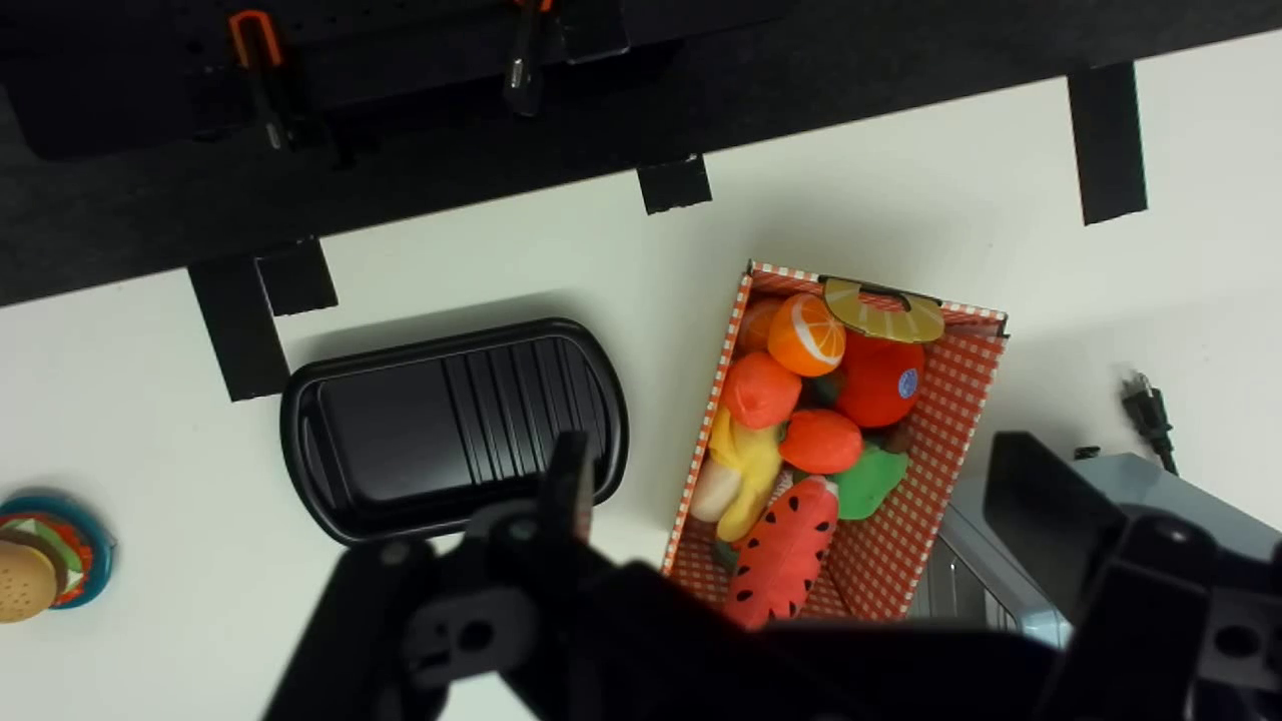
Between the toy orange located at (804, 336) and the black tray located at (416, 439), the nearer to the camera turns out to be the toy orange.
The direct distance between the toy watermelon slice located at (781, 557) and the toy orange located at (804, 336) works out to 16 cm.
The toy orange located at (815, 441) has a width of 5 cm.
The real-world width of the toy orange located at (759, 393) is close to 5 cm.
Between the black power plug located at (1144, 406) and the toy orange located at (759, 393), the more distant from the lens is the black power plug.
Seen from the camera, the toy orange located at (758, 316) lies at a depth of 52 cm.
